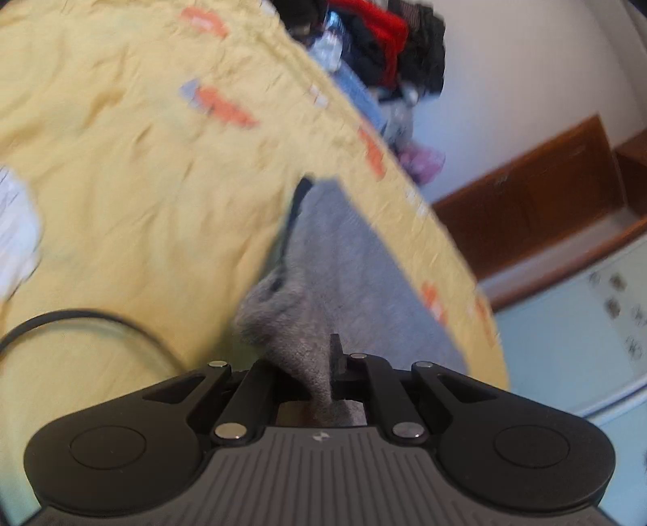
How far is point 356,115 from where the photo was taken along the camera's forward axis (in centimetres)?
61.9

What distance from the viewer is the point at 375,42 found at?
4.102 ft

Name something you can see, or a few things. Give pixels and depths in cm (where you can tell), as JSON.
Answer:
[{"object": "brown wooden cabinet", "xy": [533, 194], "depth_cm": 203.3}, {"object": "yellow bedsheet", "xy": [121, 170], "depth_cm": 14.1}, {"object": "grey knitted garment", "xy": [347, 259]}, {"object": "black cable", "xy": [79, 314]}]

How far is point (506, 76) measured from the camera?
5.371 ft

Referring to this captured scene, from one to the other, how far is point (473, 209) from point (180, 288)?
2.58 meters

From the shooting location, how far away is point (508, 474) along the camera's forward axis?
0.129 feet

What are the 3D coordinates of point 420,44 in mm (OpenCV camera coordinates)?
(610, -1370, 1400)

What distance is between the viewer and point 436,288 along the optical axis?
53.3cm

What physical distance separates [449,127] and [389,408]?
2.48m

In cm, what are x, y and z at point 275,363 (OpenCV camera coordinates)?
(-1.5, 3.2, 9.9)

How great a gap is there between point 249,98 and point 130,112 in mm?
168

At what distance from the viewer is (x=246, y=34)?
1.132 ft

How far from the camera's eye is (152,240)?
14.6 centimetres

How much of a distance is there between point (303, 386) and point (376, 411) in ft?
0.11

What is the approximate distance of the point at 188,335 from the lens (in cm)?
14.5

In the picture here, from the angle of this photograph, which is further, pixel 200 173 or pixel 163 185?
pixel 200 173

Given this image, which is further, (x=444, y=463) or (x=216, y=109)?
(x=216, y=109)

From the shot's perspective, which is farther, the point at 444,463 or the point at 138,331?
the point at 138,331
